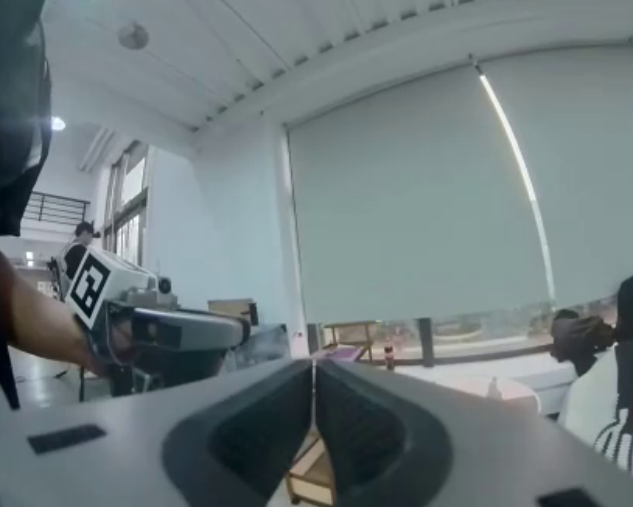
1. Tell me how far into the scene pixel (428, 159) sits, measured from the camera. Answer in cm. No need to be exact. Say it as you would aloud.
one hundred forty-seven centimetres
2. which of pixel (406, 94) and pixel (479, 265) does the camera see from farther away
pixel (406, 94)
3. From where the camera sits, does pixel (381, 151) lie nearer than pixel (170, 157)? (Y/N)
Y
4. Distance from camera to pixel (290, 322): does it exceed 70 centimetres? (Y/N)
Y
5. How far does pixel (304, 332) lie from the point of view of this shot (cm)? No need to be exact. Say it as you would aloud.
one hundred eighty-two centimetres
